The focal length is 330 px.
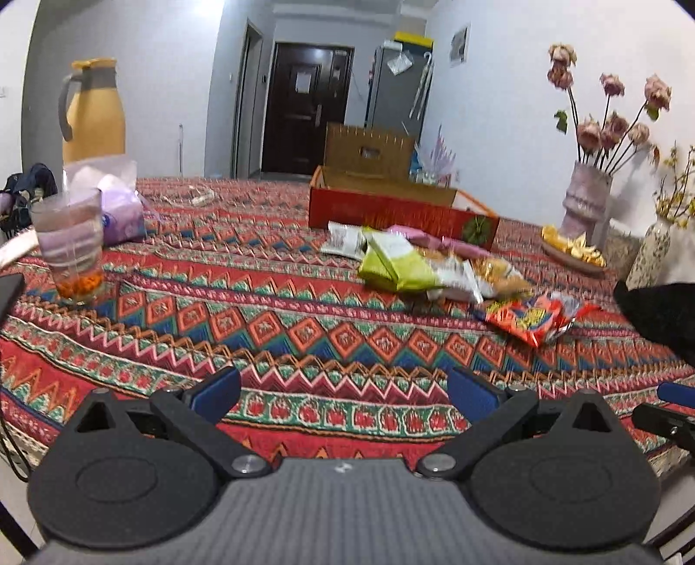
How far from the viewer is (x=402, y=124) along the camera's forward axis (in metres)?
2.895

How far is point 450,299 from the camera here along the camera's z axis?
368 mm

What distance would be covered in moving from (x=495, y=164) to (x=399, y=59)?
6.292 feet

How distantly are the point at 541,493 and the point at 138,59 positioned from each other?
349.7 cm

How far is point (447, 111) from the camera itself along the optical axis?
2.211 meters

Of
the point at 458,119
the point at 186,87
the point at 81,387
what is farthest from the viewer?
the point at 186,87

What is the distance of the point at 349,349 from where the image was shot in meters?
0.270

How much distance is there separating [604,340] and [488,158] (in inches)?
60.00

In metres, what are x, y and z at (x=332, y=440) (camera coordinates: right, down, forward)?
(-0.008, 0.095, 0.187)

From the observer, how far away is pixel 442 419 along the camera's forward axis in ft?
0.692

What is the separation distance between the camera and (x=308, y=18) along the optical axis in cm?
350.0

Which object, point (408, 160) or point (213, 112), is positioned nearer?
point (408, 160)

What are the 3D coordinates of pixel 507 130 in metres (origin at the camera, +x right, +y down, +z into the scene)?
(0.817, -0.803, 1.354)

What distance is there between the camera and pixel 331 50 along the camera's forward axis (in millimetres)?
3835

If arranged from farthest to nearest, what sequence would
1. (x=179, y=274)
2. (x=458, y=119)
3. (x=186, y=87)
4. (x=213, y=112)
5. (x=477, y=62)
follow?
(x=213, y=112), (x=186, y=87), (x=458, y=119), (x=477, y=62), (x=179, y=274)

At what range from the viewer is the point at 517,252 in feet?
1.897

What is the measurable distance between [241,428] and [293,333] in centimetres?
10.9

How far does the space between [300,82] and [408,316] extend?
4.923m

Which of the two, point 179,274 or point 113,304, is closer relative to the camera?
point 113,304

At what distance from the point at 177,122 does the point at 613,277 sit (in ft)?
10.333

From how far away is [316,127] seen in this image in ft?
14.613

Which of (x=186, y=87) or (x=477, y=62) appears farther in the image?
(x=186, y=87)

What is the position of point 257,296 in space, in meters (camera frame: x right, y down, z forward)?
(-0.089, 0.007, 0.319)
